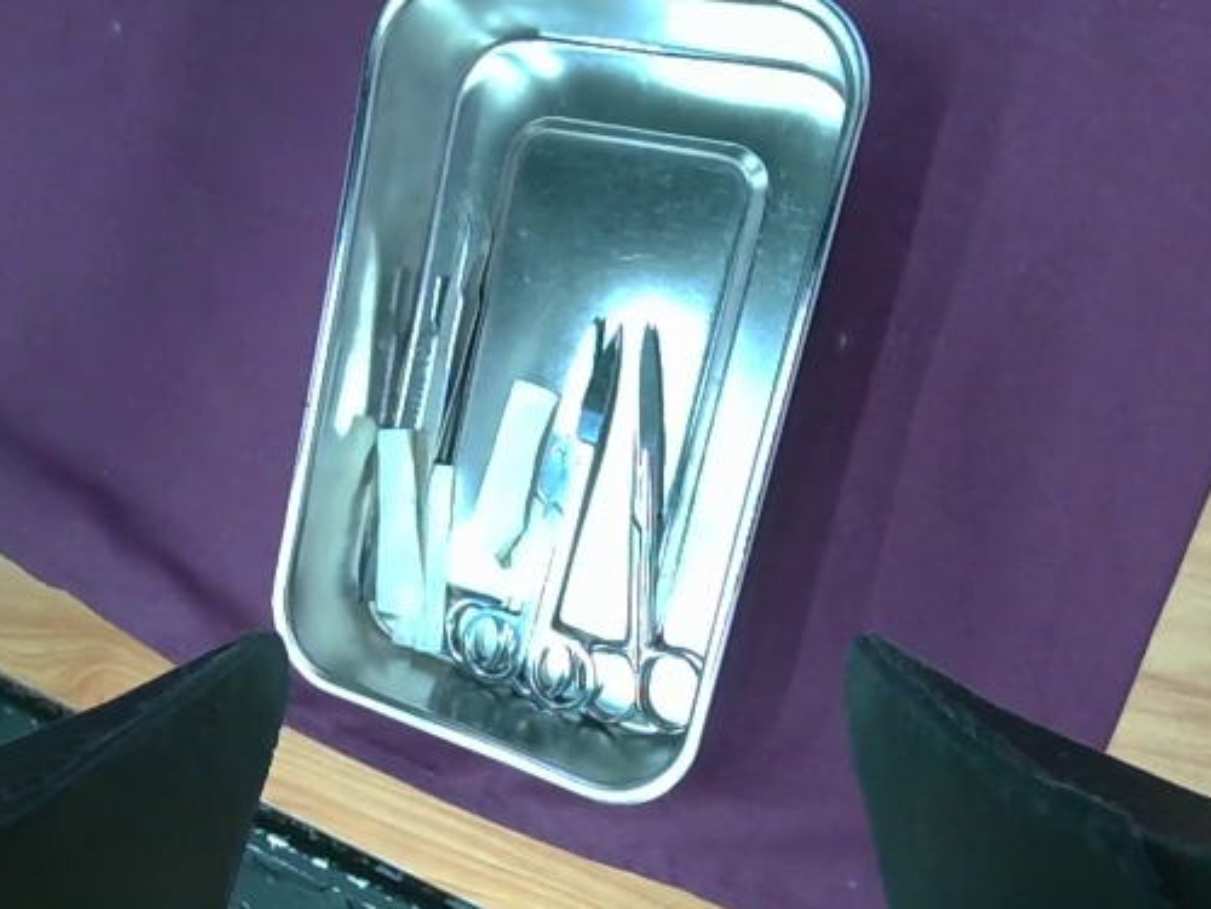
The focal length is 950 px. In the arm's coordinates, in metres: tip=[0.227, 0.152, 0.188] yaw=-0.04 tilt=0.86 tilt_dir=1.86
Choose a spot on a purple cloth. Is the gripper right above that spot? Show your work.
Purple cloth: at (93, 156)
Spot straight below the gripper: (741, 576)
Gap right in the picture ≈ -0.290 m
Gap up in the picture ≈ 0.166 m
Picture right, in the arm's axes = (cos(yaw), sin(yaw)) = (cos(-0.04), sin(-0.04)) = (0.999, -0.040)
Picture up, in the arm's axes = (-sin(yaw), cos(yaw)) = (0.040, 0.999)
Move = gap right * picture right + gap up * picture up = -0.290 * (0.999, -0.040) + 0.166 * (0.040, 0.999) = (-0.283, 0.177) m
New position = tip + move = (0.227, 0.152) + (-0.283, 0.177) = (-0.056, 0.329) m
Distance to move = sqrt((-0.283)^2 + 0.177^2) = 0.334 m
Lined up (within 0.02 m)? 0.334 >= 0.02, so no
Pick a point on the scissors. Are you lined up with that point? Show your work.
Scissors: at (647, 677)
Spot straight below the gripper: (741, 576)
Gap right in the picture ≈ -0.042 m
Gap up in the picture ≈ -0.041 m
Picture right, in the arm's axes = (cos(yaw), sin(yaw)) = (cos(-0.04), sin(-0.04)) = (0.999, -0.040)
Picture up, in the arm's axes = (-sin(yaw), cos(yaw)) = (0.040, 0.999)
Move = gap right * picture right + gap up * picture up = -0.042 * (0.999, -0.040) + (-0.041) * (0.040, 0.999) = (-0.044, -0.039) m
New position = tip + move = (0.227, 0.152) + (-0.044, -0.039) = (0.183, 0.113) m
Distance to move = sqrt((-0.044)^2 + (-0.039)^2) = 0.059 m
Lined up (within 0.02 m)? 0.059 >= 0.02, so no
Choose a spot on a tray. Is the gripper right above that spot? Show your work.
Tray: at (599, 166)
Spot straight below the gripper: (741, 576)
Gap right in the picture ≈ -0.058 m
Gap up in the picture ≈ 0.134 m
Picture right, in the arm's axes = (cos(yaw), sin(yaw)) = (cos(-0.04), sin(-0.04)) = (0.999, -0.040)
Picture up, in the arm's axes = (-sin(yaw), cos(yaw)) = (0.040, 0.999)
Move = gap right * picture right + gap up * picture up = -0.058 * (0.999, -0.040) + 0.134 * (0.040, 0.999) = (-0.053, 0.136) m
New position = tip + move = (0.227, 0.152) + (-0.053, 0.136) = (0.174, 0.288) m
Distance to move = sqrt((-0.053)^2 + 0.136^2) = 0.146 m
Lined up (within 0.02 m)? 0.146 >= 0.02, so no
